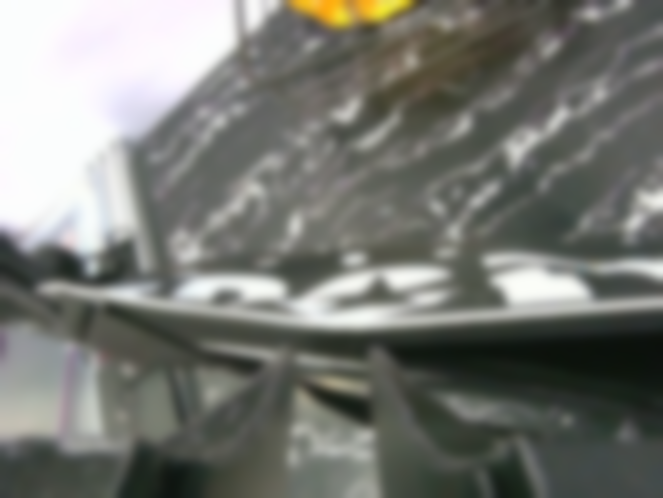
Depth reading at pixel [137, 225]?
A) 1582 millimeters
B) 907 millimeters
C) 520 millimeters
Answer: C
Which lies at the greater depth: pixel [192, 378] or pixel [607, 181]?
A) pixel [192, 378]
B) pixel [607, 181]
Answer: A
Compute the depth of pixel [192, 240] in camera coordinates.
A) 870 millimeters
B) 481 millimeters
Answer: B
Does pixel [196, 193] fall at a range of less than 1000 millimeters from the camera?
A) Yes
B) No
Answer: A
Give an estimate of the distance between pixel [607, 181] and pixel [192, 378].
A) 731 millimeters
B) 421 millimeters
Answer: B
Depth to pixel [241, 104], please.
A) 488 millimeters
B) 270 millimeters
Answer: A
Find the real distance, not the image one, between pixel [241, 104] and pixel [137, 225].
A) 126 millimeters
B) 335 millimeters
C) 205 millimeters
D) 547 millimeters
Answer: C
